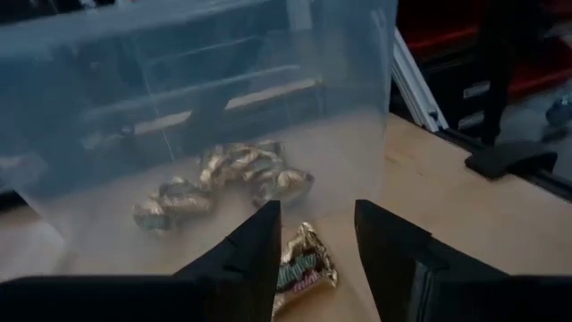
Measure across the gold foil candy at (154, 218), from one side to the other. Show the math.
Physical size ≈ 2.2 cm
Edges: (154, 200), (154, 230)
Size in the image = 230 - 200 = 30 px
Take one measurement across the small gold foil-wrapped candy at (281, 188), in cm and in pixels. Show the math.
Physical size ≈ 2.4 cm
Edges: (275, 176), (290, 203)
Size in the image = √((290 - 275)² + (203 - 176)²) = 31 px
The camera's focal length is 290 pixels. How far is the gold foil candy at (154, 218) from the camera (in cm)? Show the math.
Distance = focal length · physical size / size in the image = 290 · 2.2 / 30 = 21.3 cm
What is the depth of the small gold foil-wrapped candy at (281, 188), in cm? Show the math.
Distance = focal length · physical size / size in the image = 290 · 2.4 / 31 = 22.5 cm
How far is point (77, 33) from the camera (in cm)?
11.4
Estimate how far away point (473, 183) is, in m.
0.21
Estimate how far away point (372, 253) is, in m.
0.09
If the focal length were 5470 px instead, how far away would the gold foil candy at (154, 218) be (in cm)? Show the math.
Distance = focal length · physical size / size in the image = 5470 · 2.2 / 30 = 401.1 cm
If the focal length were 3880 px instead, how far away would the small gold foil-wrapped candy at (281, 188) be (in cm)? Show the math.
Distance = focal length · physical size / size in the image = 3880 · 2.4 / 31 = 300.4 cm
